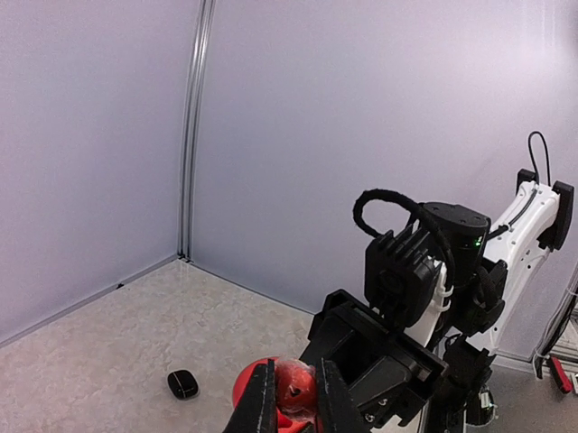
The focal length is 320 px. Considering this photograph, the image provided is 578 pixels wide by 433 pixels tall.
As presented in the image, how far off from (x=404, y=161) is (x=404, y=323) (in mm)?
531

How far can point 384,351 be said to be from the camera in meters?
0.171

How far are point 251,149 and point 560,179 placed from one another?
717mm

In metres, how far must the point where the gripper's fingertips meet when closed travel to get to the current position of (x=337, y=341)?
0.092

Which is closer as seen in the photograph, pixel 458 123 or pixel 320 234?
pixel 458 123

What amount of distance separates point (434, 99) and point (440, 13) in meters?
0.191

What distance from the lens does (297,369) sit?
86mm

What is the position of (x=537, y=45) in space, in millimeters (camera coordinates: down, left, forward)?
(-344, -498, 437)

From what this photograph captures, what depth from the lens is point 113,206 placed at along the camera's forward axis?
26.36 inches

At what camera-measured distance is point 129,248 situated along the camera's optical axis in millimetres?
746

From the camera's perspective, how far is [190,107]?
800 millimetres

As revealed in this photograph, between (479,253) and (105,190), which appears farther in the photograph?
(105,190)

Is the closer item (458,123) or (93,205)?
(458,123)

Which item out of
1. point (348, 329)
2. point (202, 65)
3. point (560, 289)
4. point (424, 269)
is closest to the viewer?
point (424, 269)

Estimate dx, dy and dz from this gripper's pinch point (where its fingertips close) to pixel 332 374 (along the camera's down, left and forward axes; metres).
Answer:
(-0.007, -0.011, -0.013)

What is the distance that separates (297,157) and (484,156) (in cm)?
41.3

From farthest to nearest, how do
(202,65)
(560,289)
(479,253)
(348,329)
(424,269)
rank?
(202,65), (560,289), (479,253), (348,329), (424,269)

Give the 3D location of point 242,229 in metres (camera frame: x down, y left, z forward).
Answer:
(0.034, 0.127, 0.848)

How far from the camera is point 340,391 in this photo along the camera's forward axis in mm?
73

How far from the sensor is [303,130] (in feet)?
2.315

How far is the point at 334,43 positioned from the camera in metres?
0.623

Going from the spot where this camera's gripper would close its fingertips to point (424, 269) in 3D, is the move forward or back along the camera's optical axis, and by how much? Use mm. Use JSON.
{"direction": "forward", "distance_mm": 40}

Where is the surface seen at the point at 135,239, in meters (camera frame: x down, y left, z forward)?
(0.059, 0.398, 0.759)

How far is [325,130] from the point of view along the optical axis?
0.685 meters

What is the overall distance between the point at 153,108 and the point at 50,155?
28.9cm

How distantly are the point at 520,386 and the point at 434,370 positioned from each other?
0.596 m

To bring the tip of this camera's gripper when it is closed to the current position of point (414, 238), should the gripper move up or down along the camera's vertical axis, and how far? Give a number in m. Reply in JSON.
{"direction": "up", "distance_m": 0.041}
